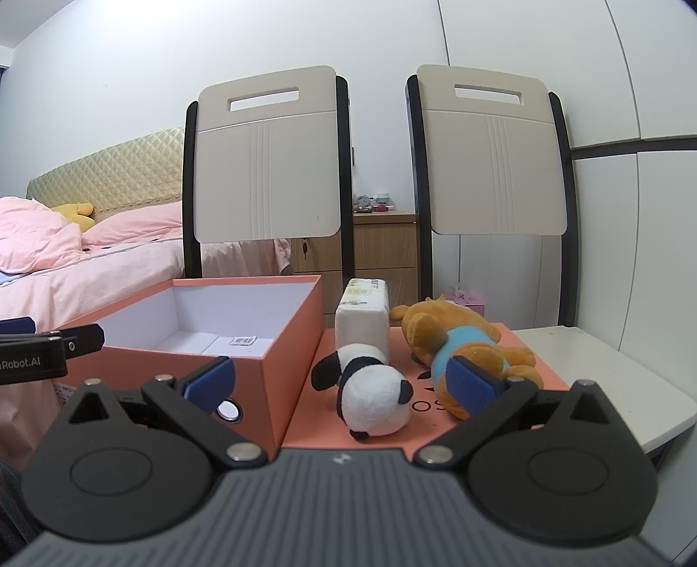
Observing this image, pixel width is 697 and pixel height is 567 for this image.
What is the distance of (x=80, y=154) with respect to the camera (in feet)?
4.420

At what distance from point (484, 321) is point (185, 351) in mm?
479

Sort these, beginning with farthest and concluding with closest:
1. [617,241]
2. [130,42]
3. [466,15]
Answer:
[130,42]
[466,15]
[617,241]

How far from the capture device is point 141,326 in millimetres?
477

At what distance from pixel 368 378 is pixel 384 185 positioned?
1.227 meters

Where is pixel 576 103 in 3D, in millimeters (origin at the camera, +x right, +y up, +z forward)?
(486, 364, 460)

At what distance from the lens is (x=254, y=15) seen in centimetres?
119.4

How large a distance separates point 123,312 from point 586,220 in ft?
2.777

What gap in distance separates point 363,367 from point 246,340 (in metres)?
0.353

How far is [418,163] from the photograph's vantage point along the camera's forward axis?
1.739 ft

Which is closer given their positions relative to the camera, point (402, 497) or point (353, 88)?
point (402, 497)

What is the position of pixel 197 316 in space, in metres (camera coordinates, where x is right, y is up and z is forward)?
(-0.273, -0.068, 0.585)

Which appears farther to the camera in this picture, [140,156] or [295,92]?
[140,156]

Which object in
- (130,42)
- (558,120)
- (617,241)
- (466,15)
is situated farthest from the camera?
(130,42)

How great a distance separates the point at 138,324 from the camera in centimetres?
46.7

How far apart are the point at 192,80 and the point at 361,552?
69.62 inches

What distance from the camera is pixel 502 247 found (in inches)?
38.55

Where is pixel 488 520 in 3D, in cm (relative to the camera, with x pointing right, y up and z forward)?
(2.3, -3.7, 3.6)

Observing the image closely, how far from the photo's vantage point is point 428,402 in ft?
1.004

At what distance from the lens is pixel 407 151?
4.357 feet

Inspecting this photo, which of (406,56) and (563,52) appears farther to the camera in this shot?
(406,56)

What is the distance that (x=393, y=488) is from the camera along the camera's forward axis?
0.046 m

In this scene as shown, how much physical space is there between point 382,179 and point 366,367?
121.6 cm
